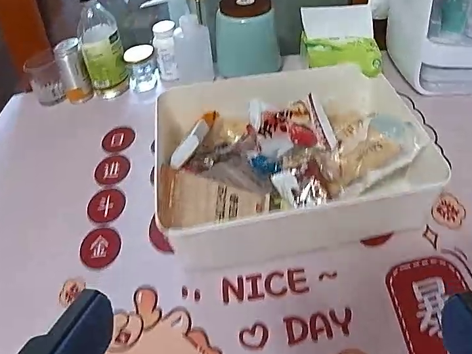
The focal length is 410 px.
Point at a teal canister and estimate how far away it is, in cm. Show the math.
Position in the image: (248, 35)
Opposite edges: (215, 37), (276, 30)
Size in the image = √((276 − 215)² + (37 − 30)²) = 61 px
Actual size ≈ 9.9 cm
Distance from the camera = focal length × actual size / size in the image = 410 × 9.9 / 61 = 66.5 cm
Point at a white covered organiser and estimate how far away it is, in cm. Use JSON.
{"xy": [465, 12], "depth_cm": 54.8}
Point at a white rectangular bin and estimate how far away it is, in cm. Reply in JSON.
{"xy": [308, 234], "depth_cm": 41.4}
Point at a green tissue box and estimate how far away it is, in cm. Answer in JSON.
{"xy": [341, 48], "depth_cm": 63.2}
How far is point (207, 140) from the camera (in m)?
0.521
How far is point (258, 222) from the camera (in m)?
0.373
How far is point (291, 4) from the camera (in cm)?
70.7
